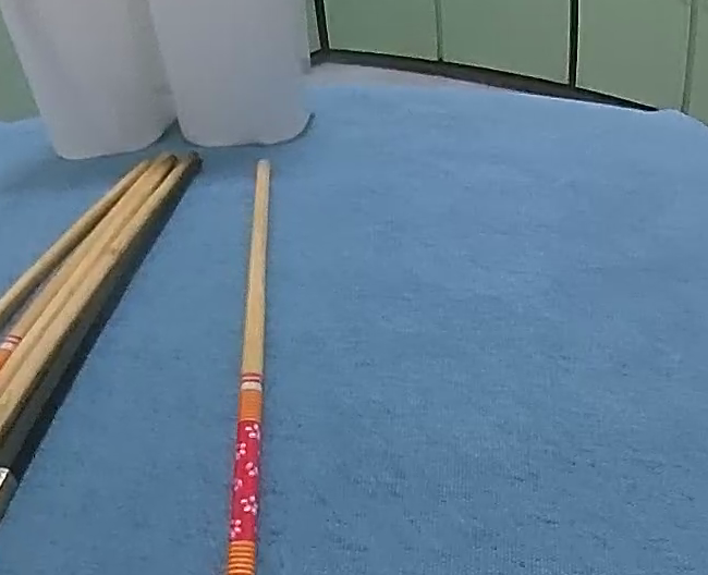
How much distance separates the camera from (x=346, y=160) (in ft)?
1.01

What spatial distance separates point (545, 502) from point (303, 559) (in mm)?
57

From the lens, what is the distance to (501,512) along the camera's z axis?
0.14 metres

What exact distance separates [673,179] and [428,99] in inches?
5.84

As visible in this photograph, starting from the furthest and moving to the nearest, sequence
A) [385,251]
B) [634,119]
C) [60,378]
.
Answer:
[634,119]
[385,251]
[60,378]

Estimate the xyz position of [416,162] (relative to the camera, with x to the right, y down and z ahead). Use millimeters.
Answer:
(29, -58, 303)

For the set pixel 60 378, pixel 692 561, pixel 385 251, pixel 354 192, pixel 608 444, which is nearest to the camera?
pixel 692 561

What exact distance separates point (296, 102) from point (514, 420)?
0.21 metres

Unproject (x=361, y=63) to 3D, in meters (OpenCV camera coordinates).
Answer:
(0.055, -0.865, 2.477)

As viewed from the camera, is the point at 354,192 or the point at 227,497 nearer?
the point at 227,497

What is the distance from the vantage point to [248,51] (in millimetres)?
302

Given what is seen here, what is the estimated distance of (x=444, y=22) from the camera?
7.205 ft

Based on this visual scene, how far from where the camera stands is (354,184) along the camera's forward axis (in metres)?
0.28

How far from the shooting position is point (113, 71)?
1.022 ft

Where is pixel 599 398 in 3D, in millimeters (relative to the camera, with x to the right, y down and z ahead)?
(67, 26, 172)

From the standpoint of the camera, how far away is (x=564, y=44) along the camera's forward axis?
6.561ft

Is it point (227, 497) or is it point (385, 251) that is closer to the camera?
point (227, 497)

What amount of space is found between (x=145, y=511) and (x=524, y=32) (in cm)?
221.4

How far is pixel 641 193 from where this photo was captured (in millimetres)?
285

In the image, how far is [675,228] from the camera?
25.9cm

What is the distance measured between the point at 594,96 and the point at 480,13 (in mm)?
444

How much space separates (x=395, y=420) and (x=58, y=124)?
0.27m
